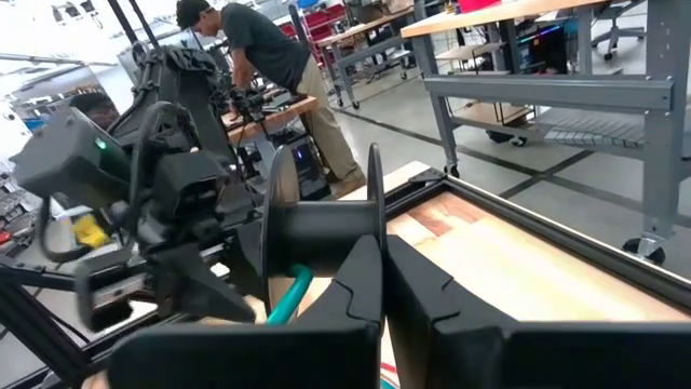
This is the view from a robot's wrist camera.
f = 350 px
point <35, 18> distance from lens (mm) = 3878
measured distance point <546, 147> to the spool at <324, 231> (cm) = 261.0
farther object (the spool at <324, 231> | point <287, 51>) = point <287, 51>
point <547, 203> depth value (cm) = 181.8
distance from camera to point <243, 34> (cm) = 197.2
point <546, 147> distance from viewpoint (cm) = 232.8
